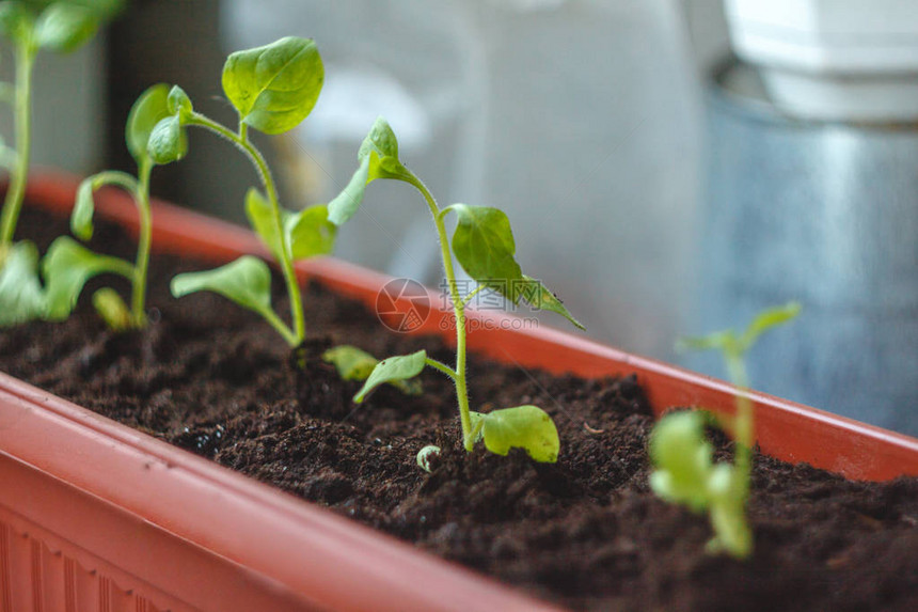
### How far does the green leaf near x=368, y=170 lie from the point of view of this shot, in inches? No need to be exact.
15 in

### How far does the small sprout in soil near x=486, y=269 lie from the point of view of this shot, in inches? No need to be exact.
15 in

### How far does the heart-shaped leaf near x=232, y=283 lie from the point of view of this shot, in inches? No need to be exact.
19 in

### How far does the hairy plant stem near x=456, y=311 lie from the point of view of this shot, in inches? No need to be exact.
16 in

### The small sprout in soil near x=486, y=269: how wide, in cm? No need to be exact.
6 cm

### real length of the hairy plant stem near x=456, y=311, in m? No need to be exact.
0.08 m

